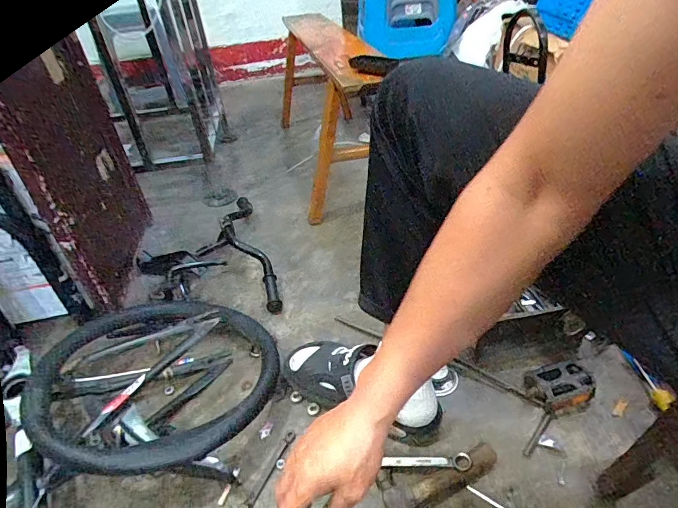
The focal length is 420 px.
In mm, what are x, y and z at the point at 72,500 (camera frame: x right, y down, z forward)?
(-382, 353, 597)

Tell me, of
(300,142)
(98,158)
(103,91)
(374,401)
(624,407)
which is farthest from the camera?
(300,142)

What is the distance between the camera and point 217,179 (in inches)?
52.21

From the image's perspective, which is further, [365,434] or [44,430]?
[44,430]

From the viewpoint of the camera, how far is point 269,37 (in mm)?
2061

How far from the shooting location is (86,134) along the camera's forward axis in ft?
2.931

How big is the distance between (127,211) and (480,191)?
962 millimetres

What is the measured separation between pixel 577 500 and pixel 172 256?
910 mm

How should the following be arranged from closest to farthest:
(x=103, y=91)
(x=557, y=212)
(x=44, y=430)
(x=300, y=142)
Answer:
(x=557, y=212) < (x=44, y=430) < (x=103, y=91) < (x=300, y=142)

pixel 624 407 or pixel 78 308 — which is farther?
pixel 78 308

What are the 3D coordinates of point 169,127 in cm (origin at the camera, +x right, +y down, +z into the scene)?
(-58.1, -43.2, 142.5)

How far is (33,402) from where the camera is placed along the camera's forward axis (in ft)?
1.895

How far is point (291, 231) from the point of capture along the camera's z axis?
1.135 m

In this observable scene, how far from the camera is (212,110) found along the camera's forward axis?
61.37 inches

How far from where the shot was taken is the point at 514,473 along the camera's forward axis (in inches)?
23.56

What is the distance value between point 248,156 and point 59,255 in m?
0.813

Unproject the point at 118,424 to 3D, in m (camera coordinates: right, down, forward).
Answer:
(-0.312, 0.241, 0.589)

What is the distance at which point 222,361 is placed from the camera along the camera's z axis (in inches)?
31.00

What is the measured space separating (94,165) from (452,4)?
5.111ft

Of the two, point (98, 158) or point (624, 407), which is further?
point (98, 158)

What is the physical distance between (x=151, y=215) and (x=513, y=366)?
0.979 meters

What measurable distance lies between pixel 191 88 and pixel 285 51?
0.921 m

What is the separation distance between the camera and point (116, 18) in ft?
3.248
